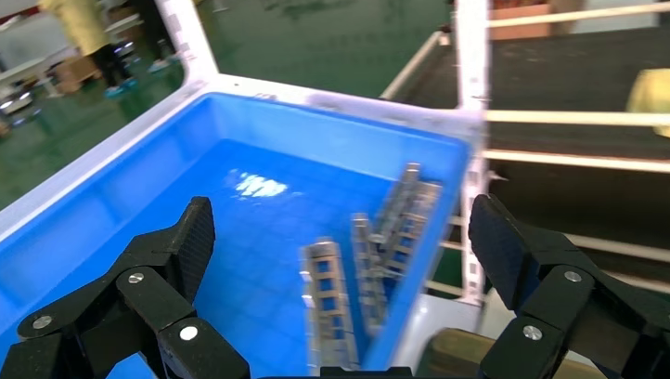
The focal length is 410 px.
camera to the spot at x=608, y=366 distance pls
Roughly is fine.
0.10 m

Out of the spot at x=616, y=50 and the spot at x=221, y=234, which is closer in?
The spot at x=221, y=234

Tell me if the spot at x=183, y=346 is farther away than the spot at x=650, y=213.
No

